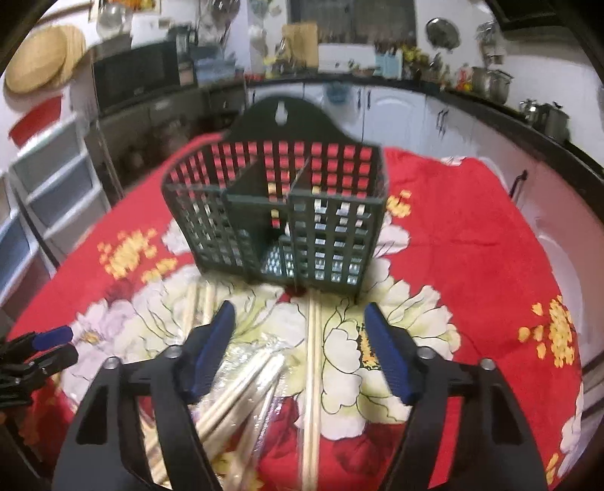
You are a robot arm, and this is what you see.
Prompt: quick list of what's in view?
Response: lattice caddy, chopsticks, clear plastic wrap, floral tablecloth, drawers, cabinets, pots

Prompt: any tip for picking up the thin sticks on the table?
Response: Grip them near the middle and close gently so they don't roll or slip.

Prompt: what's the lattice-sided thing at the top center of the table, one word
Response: Caddy

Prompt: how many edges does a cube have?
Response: 12 edges

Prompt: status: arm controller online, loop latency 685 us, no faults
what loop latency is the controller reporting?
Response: 685 us

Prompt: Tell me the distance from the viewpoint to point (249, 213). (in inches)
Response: 7.4 inches.

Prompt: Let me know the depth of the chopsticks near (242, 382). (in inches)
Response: 6.0 inches.

